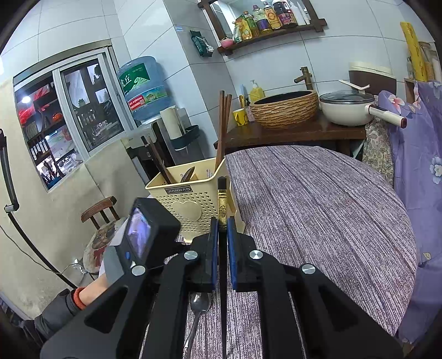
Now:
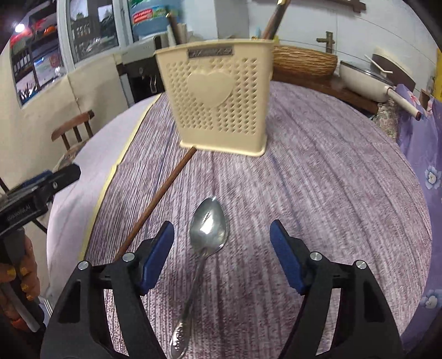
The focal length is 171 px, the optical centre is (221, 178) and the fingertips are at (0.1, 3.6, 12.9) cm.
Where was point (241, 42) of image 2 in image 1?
[193, 182]
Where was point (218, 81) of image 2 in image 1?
[190, 206]
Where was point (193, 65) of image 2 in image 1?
[172, 198]
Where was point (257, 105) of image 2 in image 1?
[220, 216]
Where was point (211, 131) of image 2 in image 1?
[199, 232]
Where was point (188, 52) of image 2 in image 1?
[166, 190]
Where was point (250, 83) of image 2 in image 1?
[210, 206]
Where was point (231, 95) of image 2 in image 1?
[202, 213]
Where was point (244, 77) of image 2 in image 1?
[205, 203]
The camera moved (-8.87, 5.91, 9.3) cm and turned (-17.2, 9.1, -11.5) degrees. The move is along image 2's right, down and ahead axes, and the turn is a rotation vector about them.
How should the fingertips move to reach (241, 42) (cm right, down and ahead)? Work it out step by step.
In image 1: (193, 182)
Lens distortion: too large to triangulate
Depth ~ 12.7 cm
Right of the camera ~ 1.9 cm
Down from the camera ~ -13.4 cm
From the fingertips = (right, down, depth) - fingertips = (1.9, -13.4, 12.7) - (0.1, 3.6, 12.9) = (1.8, -17.0, -0.2) cm
Would closing now pinch that exact spot? no
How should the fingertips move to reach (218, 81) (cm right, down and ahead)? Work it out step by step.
In image 1: (190, 206)
Lens distortion: too large to triangulate
Depth ~ 16.7 cm
Right of the camera ~ -0.4 cm
Down from the camera ~ -10.8 cm
From the fingertips = (right, down, depth) - fingertips = (-0.4, -10.8, 16.7) - (0.1, 3.6, 12.9) = (-0.5, -14.4, 3.8) cm
Would closing now pinch that exact spot? no
